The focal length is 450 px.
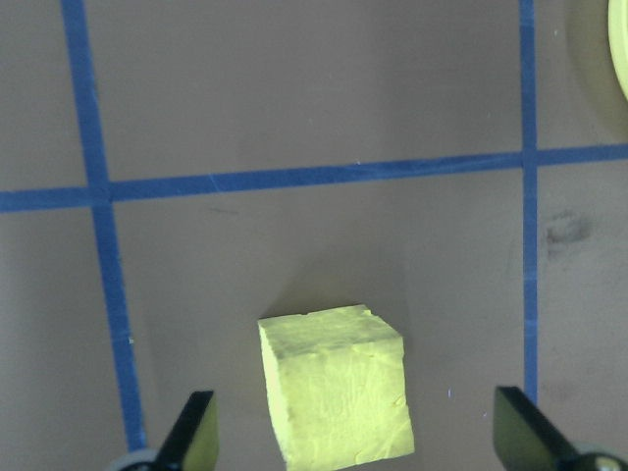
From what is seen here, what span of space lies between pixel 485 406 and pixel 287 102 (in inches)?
8.93

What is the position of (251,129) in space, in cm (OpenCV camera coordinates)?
(-3.6, -5.5, 24.0)

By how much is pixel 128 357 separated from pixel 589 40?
0.327 metres

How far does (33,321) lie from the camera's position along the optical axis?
229 mm

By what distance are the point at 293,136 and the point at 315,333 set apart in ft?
0.343

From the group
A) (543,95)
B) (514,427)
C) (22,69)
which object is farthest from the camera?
(543,95)

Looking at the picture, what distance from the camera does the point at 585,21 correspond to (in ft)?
0.902

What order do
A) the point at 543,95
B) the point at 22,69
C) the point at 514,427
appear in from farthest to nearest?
the point at 543,95 > the point at 22,69 > the point at 514,427

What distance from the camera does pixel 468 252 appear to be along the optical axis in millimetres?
277

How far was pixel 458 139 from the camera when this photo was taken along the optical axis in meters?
0.266

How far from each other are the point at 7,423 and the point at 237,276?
139 mm

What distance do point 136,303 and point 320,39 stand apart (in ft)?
0.559

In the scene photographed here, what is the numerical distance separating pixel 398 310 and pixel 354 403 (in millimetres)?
78

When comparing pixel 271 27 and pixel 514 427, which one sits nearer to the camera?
pixel 514 427

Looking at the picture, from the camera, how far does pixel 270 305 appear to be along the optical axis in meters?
0.254

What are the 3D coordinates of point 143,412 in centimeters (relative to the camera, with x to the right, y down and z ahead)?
(-9.6, 9.8, 24.7)

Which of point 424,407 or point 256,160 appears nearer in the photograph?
point 256,160

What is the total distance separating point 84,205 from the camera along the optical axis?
227 millimetres

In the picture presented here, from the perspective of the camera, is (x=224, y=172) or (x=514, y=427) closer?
(x=514, y=427)

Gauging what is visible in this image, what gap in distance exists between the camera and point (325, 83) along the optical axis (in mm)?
245

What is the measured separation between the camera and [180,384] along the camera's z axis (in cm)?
24.9

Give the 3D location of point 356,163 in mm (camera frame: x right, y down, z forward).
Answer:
(21, -39, 255)

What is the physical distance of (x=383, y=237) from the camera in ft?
0.865
